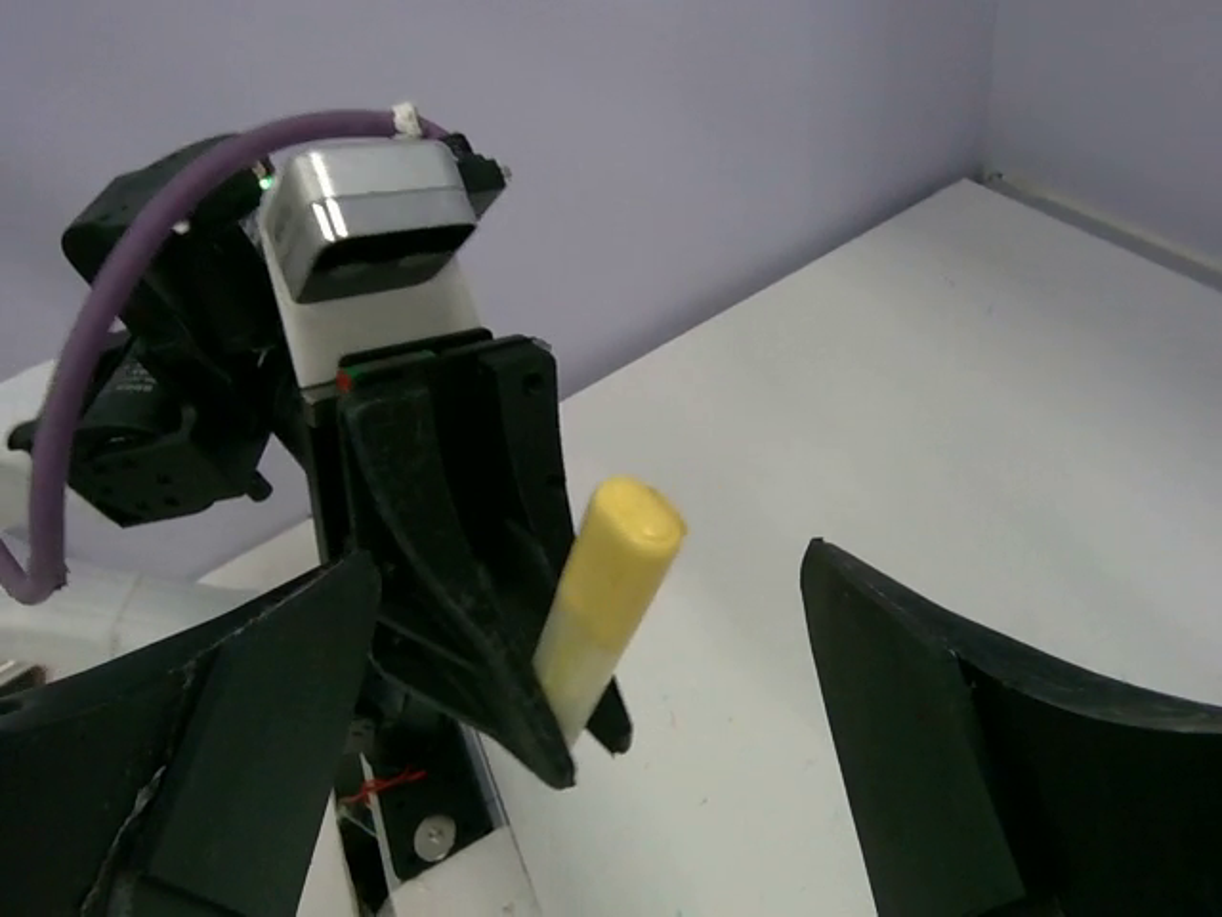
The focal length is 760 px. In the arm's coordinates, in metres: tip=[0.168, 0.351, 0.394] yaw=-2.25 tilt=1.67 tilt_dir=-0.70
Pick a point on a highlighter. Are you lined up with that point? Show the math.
Highlighter: pixel (610, 595)
Where the gripper would land if lowered vertically: below the picture
Offset right in the picture ≈ -0.004 m
Offset up in the picture ≈ 0.012 m
Picture right, in the arm's axes = (cos(yaw), sin(yaw)) = (cos(-2.25), sin(-2.25)) = (-0.628, -0.778)
Picture up, in the arm's axes = (-sin(yaw), cos(yaw)) = (0.778, -0.628)
Move = offset right × picture right + offset up × picture up = -0.004 × (-0.628, -0.778) + 0.012 × (0.778, -0.628) = (0.012, -0.004) m
Goal = tip + move = (0.168, 0.351) + (0.012, -0.004) = (0.180, 0.347) m
Distance to move = √(0.012² + (-0.004)²) = 0.013 m
Lined up (within 0.02 m)? 0.013 < 0.02, so yes
